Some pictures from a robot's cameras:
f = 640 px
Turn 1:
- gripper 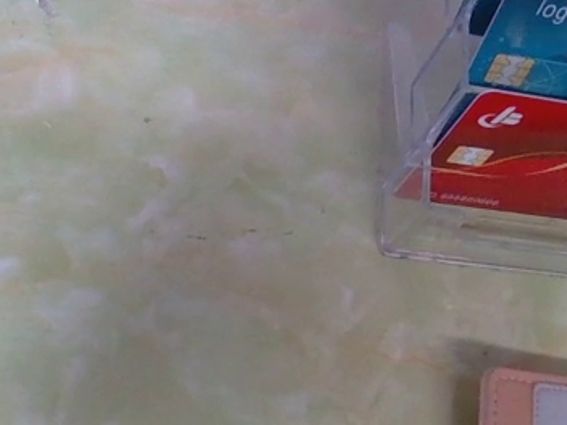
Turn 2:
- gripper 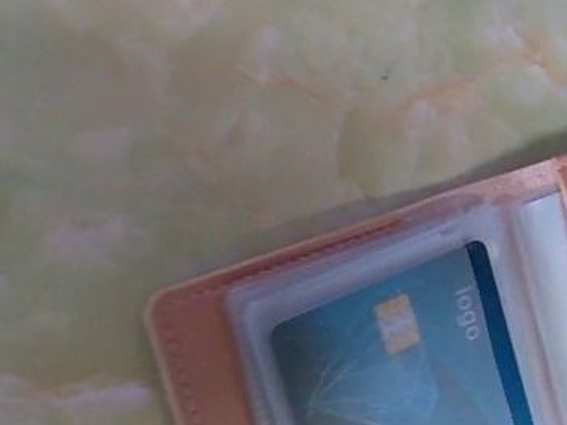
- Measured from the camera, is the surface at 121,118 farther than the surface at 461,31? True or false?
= false
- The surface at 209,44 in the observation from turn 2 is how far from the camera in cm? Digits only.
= 13.0
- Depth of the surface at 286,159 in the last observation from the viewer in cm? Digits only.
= 13.6
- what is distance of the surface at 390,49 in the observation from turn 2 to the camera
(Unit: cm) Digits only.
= 14.7
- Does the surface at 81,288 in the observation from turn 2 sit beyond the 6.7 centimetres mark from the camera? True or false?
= true
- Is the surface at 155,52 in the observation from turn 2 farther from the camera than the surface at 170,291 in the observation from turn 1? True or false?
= false
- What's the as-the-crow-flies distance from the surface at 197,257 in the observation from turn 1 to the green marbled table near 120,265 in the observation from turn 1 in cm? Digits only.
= 2.3
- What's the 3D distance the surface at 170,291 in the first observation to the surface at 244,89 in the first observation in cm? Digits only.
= 7.1
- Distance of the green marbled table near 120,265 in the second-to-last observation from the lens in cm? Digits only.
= 18.1
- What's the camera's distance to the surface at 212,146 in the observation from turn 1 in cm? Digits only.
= 20.0
